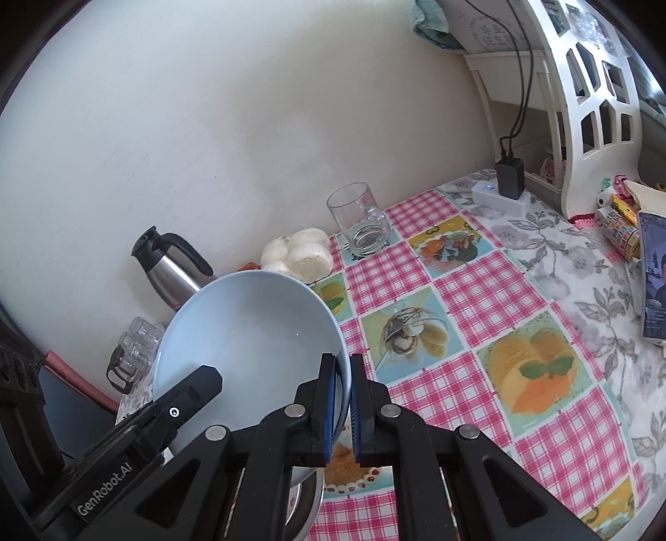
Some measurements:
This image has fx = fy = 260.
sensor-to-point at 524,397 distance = 20.2 cm
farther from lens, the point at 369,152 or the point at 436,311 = the point at 369,152
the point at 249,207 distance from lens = 54.2 cm
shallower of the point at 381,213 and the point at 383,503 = the point at 383,503
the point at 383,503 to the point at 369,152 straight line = 60.6 cm
